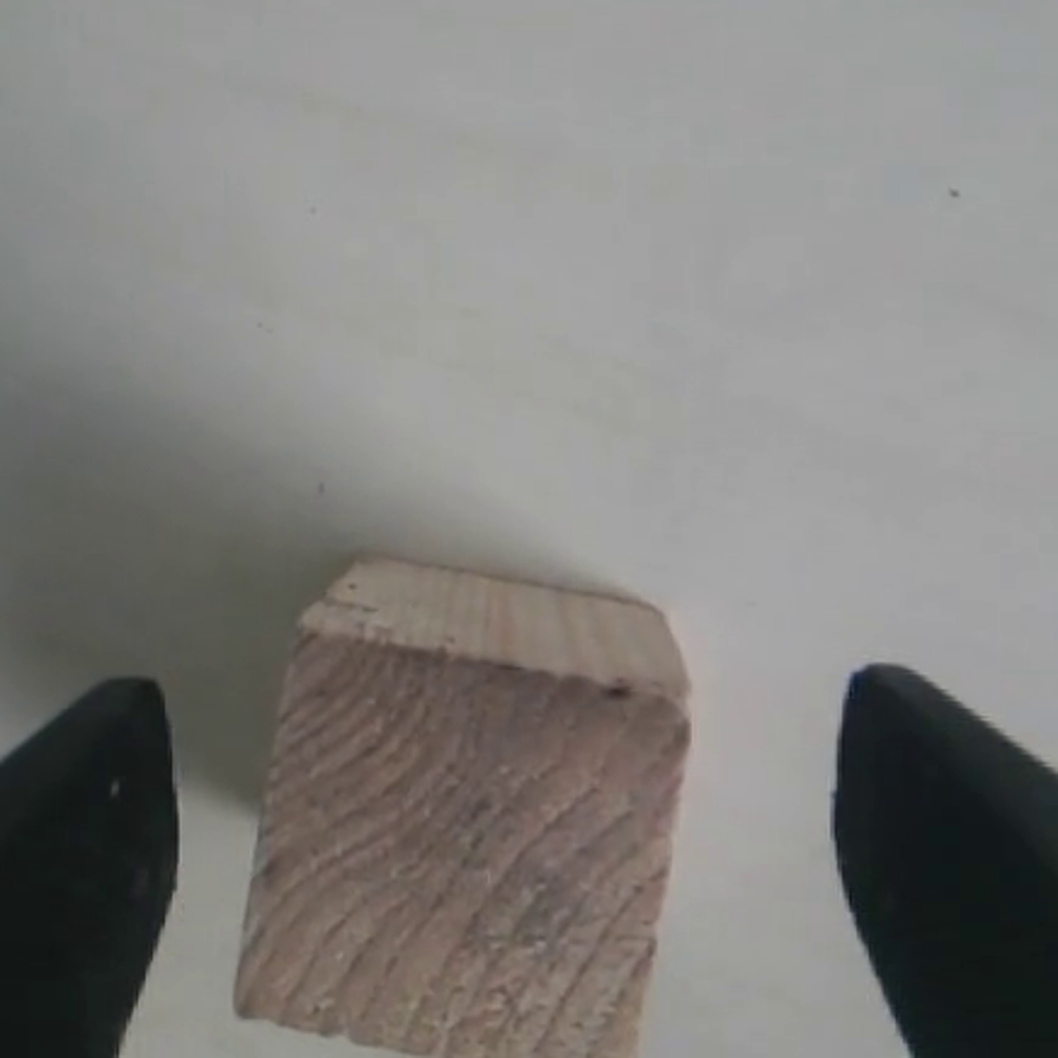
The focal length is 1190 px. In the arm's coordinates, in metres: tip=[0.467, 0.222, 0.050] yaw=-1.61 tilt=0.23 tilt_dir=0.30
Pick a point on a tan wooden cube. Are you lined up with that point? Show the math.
Tan wooden cube: pixel (459, 869)
Going straight down, the gripper lands at: (517, 674)
Error right in the picture ≈ -0.006 m
Error up in the picture ≈ -0.025 m
Picture right, in the arm's axes = (cos(yaw), sin(yaw)) = (cos(-1.61), sin(-1.61)) = (-0.039, -0.999)
Picture up, in the arm's axes = (-sin(yaw), cos(yaw)) = (0.999, -0.039)
Move = error right × picture right + error up × picture up = -0.006 × (-0.039, -0.999) + (-0.025) × (0.999, -0.039) = (-0.025, 0.007) m
Target = tip + move = (0.467, 0.222) + (-0.025, 0.007) = (0.442, 0.229) m
Distance to move = √((-0.025)² + 0.007²) = 0.026 m
Lined up (within 0.02 m)? 0.026 ≥ 0.02, so no
